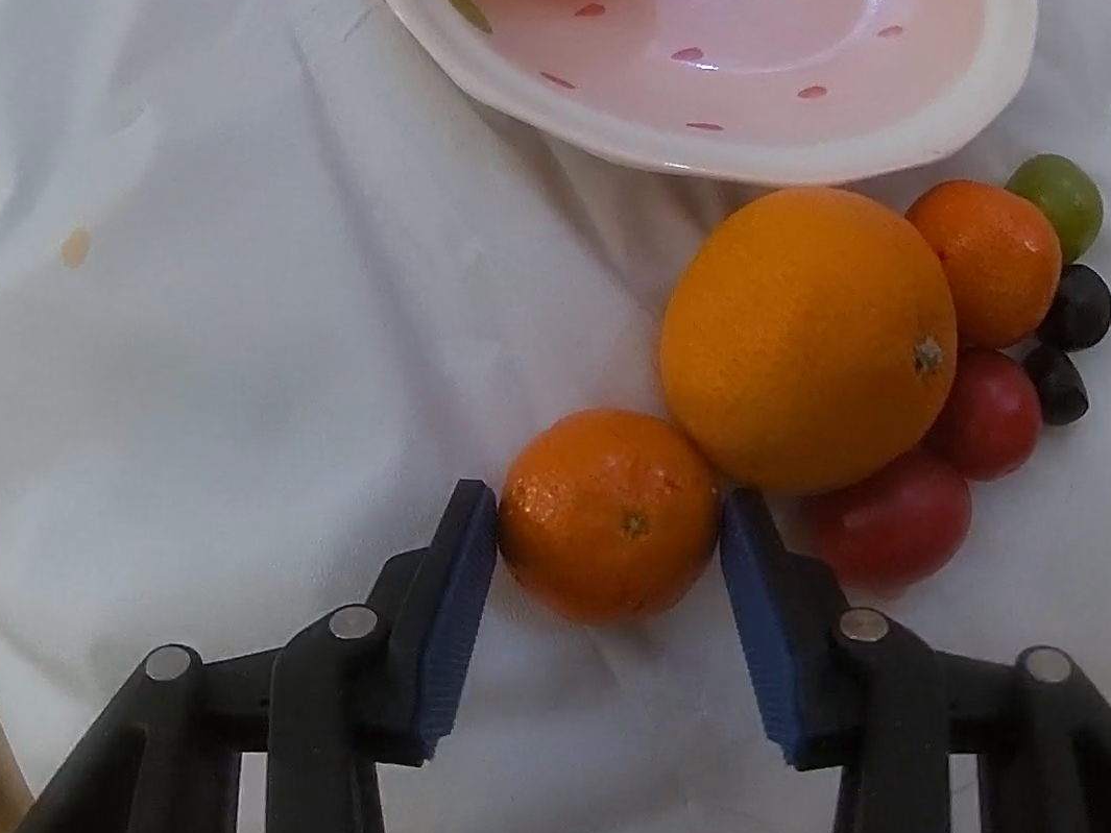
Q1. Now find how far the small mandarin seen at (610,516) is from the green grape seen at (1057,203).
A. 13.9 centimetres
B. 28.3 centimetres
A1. A.

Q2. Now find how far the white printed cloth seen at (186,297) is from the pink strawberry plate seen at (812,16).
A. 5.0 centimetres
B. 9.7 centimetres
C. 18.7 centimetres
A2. C.

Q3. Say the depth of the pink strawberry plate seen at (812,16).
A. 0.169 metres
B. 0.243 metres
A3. A.

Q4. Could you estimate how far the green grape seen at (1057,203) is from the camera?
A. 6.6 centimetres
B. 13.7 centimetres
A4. B.

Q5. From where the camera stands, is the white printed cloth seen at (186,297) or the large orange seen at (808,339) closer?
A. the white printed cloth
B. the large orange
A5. B.

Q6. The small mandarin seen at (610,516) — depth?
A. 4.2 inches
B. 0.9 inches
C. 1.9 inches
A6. A.

